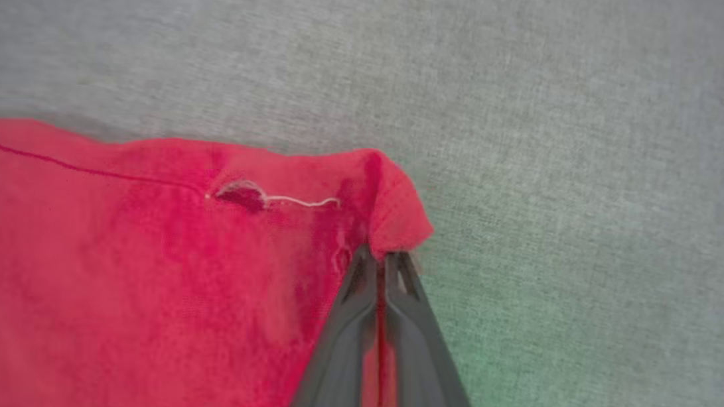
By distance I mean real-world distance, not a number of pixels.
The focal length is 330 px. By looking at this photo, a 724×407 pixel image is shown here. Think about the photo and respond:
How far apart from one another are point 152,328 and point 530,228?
143mm

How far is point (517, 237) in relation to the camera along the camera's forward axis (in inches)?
4.90

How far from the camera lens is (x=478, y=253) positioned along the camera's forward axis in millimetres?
123

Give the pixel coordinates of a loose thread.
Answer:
(300, 203)

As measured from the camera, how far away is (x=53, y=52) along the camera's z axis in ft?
0.447

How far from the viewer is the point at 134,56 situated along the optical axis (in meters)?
0.135

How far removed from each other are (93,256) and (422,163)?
4.91 inches

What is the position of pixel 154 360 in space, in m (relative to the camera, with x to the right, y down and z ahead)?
(-0.071, 0.054, 0.114)

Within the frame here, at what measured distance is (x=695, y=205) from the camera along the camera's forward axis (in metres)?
0.127

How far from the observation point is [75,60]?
135 millimetres

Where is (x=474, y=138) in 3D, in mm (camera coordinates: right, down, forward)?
(45, -26, 130)

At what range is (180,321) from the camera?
116 millimetres

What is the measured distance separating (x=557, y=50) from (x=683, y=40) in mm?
65

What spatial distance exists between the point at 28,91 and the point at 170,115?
6.4 cm

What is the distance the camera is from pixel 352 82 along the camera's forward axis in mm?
133
